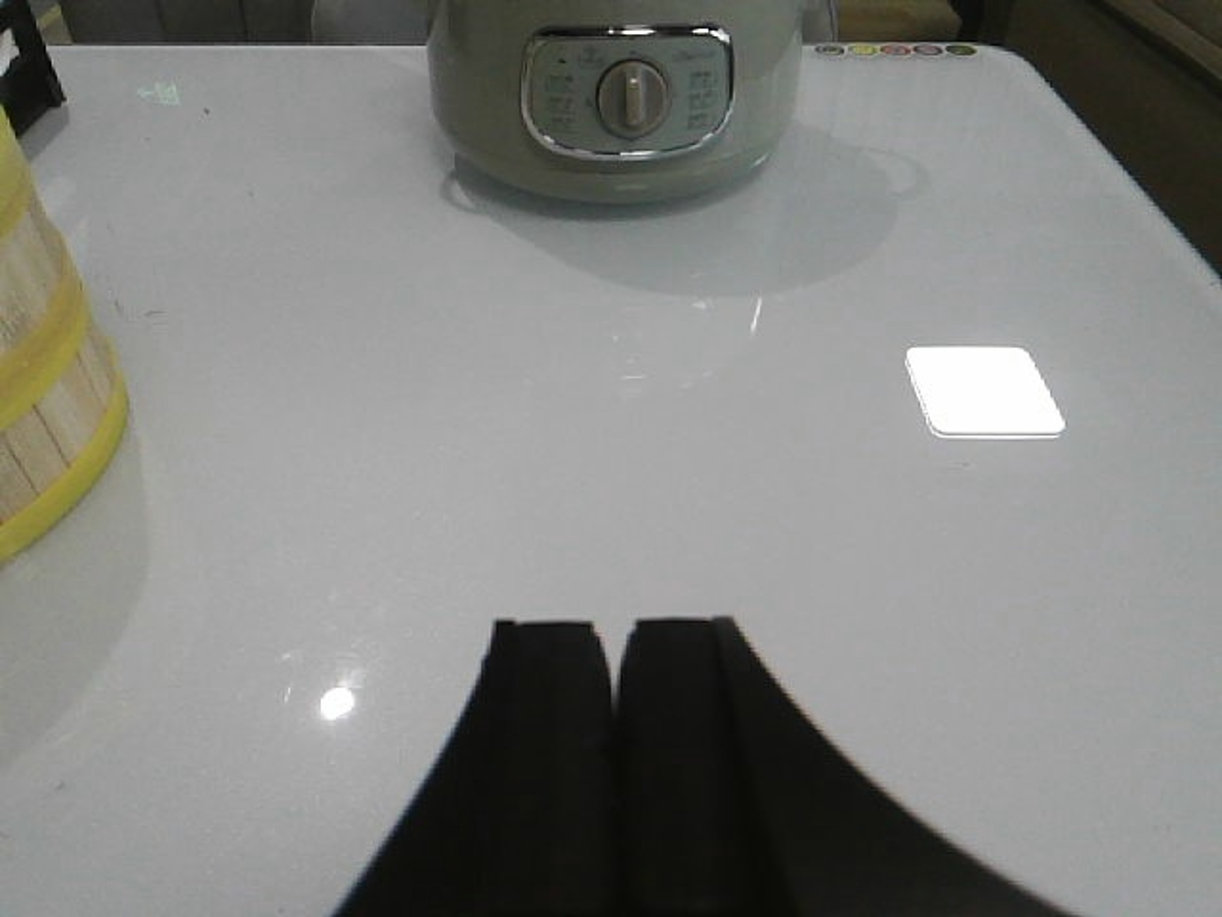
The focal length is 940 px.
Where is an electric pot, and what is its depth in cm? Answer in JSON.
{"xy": [583, 100], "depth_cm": 52.9}
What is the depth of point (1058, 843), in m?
0.31
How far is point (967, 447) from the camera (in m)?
0.44
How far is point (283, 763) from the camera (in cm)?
32.7
